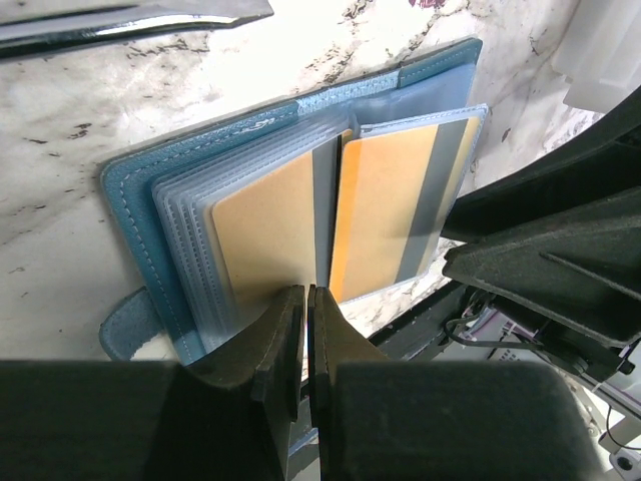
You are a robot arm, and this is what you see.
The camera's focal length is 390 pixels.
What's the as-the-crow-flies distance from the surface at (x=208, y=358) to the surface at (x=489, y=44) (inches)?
Approx. 7.1 inches
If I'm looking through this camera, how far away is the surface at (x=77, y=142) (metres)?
Approx. 0.084 metres
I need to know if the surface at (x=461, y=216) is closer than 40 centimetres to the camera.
Yes
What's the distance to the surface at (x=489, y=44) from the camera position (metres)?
Approx. 0.177 metres
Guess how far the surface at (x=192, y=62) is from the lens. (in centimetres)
Approx. 9.2 centimetres
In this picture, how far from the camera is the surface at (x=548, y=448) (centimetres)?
Approx. 2.9 centimetres
